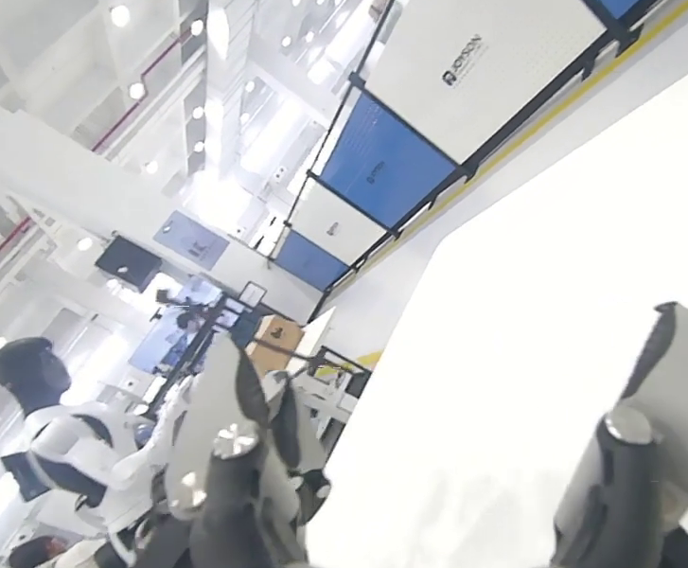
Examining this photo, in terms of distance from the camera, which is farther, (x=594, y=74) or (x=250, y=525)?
(x=594, y=74)

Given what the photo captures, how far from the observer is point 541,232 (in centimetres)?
43.0

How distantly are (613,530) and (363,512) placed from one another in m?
0.456

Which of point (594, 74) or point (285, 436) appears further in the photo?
point (594, 74)

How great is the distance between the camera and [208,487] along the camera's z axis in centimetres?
8.4

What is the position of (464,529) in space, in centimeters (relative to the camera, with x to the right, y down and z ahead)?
(9.0, 18.7, 29.4)

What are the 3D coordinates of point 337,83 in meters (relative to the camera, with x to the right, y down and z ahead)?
(0.012, -2.426, 5.562)

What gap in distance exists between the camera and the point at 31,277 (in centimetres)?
528.1

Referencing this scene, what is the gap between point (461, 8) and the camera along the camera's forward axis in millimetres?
2346

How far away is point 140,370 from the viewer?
501.4cm

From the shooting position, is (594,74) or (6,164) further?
(6,164)

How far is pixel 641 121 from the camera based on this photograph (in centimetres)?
36.9

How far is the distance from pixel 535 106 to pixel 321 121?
3480 millimetres

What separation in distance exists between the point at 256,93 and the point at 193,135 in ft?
2.944

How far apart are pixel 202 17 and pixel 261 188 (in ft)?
5.765

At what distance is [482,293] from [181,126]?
19.099 ft

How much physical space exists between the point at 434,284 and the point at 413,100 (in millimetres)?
2638

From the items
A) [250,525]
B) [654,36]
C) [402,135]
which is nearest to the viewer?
[250,525]

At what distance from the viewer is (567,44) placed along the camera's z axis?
2.160m

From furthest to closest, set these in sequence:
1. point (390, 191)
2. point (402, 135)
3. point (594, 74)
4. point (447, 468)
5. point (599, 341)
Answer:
point (390, 191) → point (402, 135) → point (594, 74) → point (447, 468) → point (599, 341)

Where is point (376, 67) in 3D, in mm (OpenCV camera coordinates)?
(253, -1414, 2928)

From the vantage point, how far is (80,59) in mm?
4685

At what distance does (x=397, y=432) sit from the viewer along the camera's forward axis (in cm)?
49.0
